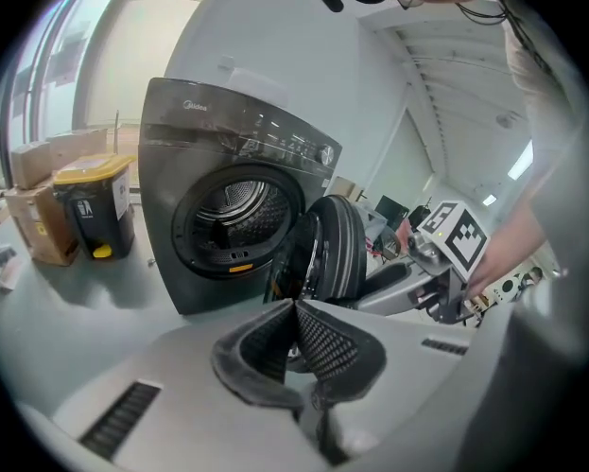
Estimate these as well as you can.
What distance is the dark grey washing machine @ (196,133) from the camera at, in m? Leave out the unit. 0.22
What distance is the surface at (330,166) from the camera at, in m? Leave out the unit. 0.49
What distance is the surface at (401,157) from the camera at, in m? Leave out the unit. 2.17
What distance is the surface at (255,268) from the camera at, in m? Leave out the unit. 0.62
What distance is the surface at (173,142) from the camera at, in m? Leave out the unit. 0.20
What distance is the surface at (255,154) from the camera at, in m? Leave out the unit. 0.32
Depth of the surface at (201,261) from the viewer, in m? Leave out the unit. 0.45
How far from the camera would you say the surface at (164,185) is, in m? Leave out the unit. 0.24
